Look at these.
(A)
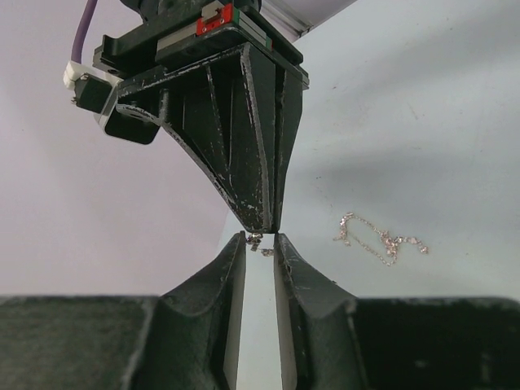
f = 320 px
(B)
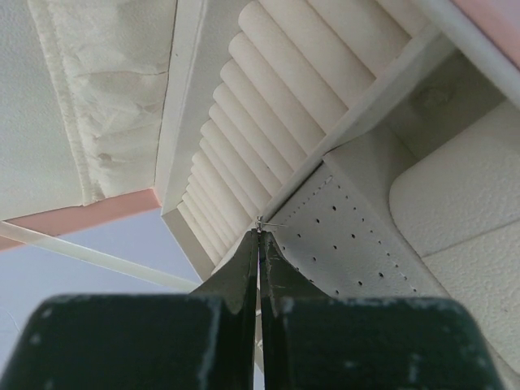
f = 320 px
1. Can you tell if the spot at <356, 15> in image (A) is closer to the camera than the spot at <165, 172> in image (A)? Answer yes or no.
Yes.
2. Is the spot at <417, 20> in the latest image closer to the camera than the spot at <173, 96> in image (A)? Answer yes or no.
Yes.
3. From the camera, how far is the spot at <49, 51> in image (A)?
524 mm.
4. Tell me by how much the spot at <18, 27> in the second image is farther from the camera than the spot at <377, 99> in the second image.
27 mm.
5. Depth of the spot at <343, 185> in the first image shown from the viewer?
410 mm.
